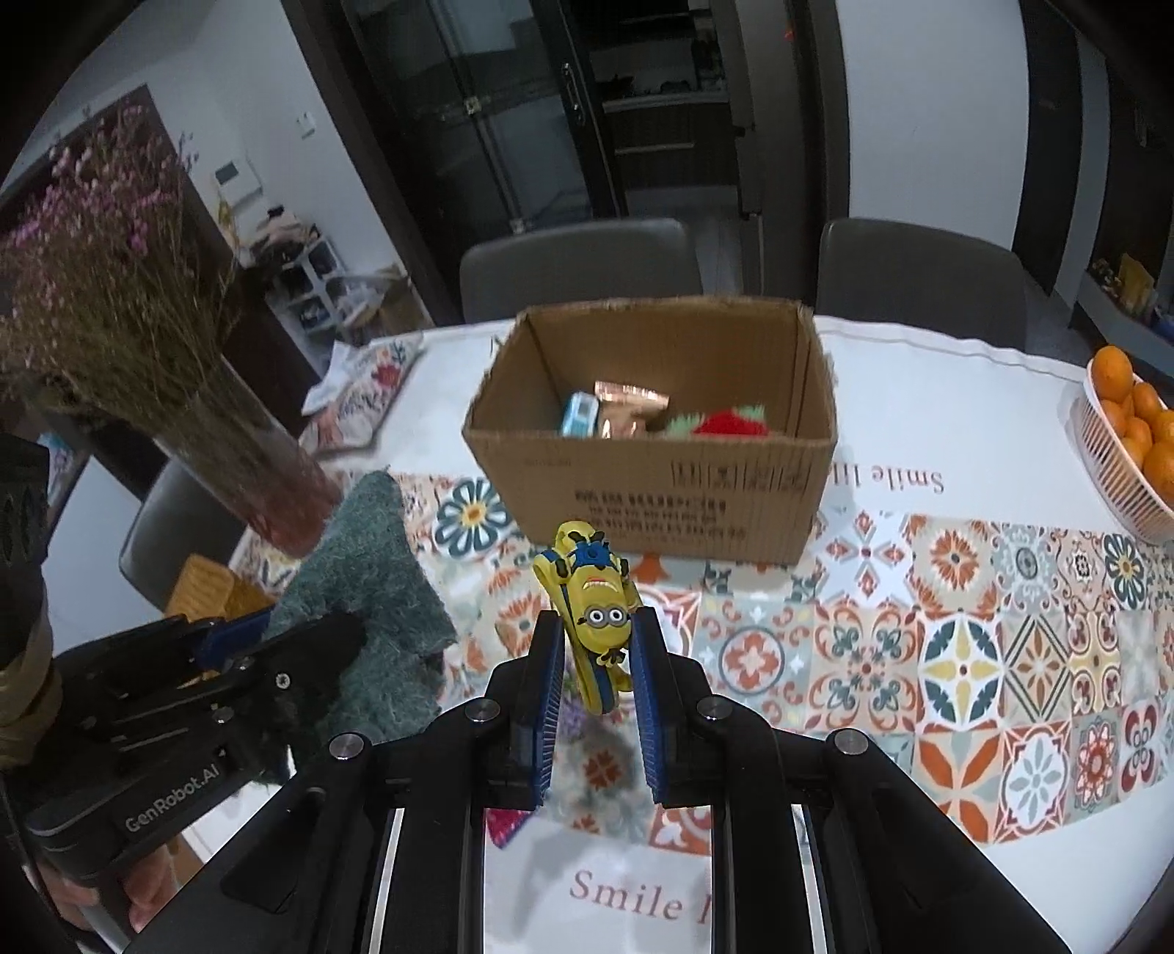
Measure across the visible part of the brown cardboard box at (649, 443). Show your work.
Actual span ≈ 20.0 cm
Edges: (641, 552), (660, 300)
Span in pixels = √((660 - 641)² + (552 - 300)²) = 253 px
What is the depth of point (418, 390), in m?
0.599
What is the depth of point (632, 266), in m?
0.558
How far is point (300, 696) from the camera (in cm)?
11.4
